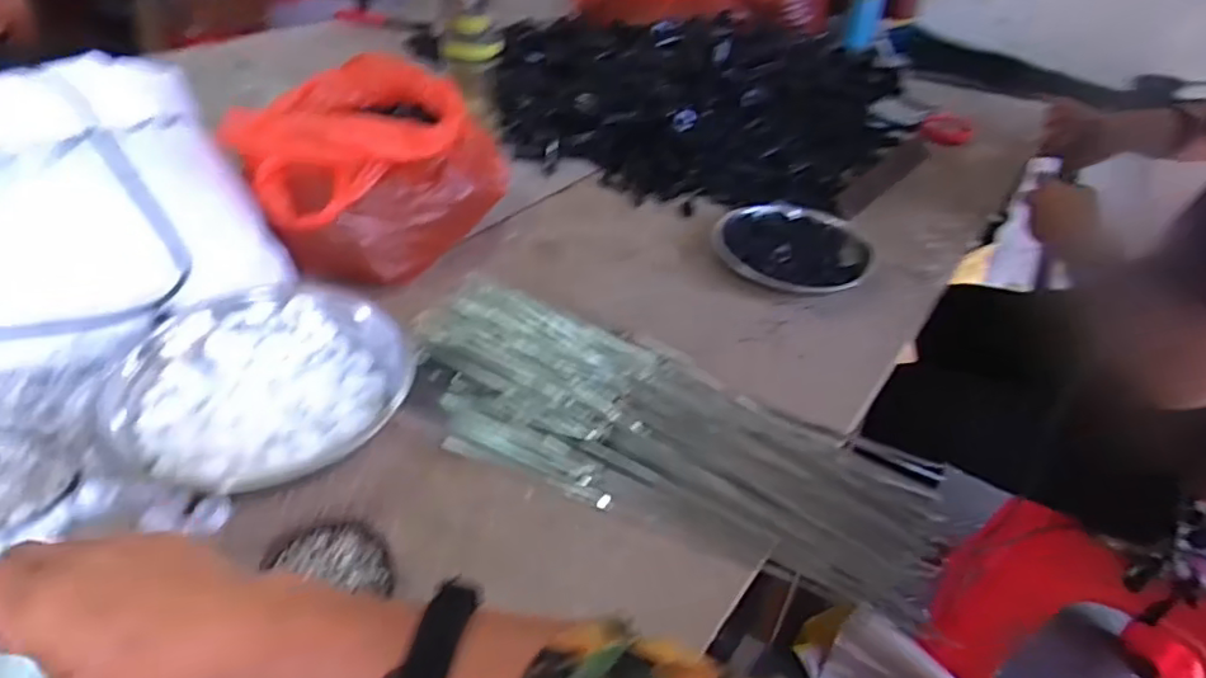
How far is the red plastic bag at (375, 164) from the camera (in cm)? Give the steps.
Edge pixels: (268, 224), (468, 104)
Physical size ≈ 26.3 cm
Size in the image = √((468 - 268)² + (224 - 104)²) = 233 px
Focal length ≈ 730 px
Depth = focal length · physical size / size in the image = 730 · 26.3 / 233 = 82.4 cm
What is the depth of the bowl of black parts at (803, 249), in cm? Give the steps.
Edge pixels: (712, 232), (872, 266)
Physical size ≈ 19.9 cm
Size in the image = √((872 - 712)² + (266 - 232)²) = 164 px
Depth = focal length · physical size / size in the image = 730 · 19.9 / 164 = 88.6 cm
